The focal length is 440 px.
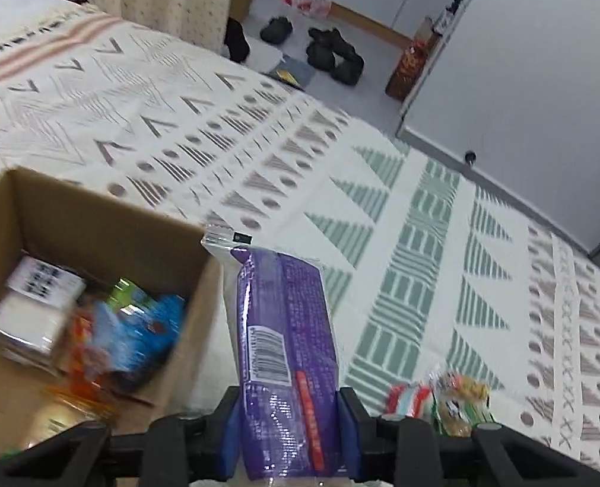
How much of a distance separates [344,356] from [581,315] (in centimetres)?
37.3

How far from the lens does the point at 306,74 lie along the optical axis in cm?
175.1

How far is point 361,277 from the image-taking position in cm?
41.6

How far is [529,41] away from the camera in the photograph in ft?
4.111

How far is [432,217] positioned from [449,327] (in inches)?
6.52

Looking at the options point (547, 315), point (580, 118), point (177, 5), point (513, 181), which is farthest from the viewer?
point (513, 181)

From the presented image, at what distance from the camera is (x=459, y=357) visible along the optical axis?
15.16 inches

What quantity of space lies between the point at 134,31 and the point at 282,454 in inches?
27.78

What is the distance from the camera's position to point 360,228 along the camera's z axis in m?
0.471

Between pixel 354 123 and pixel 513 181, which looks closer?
pixel 354 123

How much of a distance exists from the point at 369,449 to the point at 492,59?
159.3cm

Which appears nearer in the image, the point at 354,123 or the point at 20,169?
the point at 20,169

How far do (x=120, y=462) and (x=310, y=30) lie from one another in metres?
2.268

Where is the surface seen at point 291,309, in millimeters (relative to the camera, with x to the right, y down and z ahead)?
(-3, 23, 152)

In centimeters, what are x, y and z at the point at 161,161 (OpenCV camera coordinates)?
(-14.1, -8.6, 43.4)

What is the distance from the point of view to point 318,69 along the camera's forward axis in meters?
1.828

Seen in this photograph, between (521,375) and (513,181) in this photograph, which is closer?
(521,375)

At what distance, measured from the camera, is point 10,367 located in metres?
0.239

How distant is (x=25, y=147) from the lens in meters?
0.385

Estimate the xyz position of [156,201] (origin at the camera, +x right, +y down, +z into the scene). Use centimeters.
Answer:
(-13.3, -4.1, 39.5)

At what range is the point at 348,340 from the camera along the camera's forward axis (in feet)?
1.178

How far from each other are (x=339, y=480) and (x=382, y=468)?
33 mm

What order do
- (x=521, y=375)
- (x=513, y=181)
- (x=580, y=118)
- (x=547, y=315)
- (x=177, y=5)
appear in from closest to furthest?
1. (x=521, y=375)
2. (x=547, y=315)
3. (x=177, y=5)
4. (x=580, y=118)
5. (x=513, y=181)
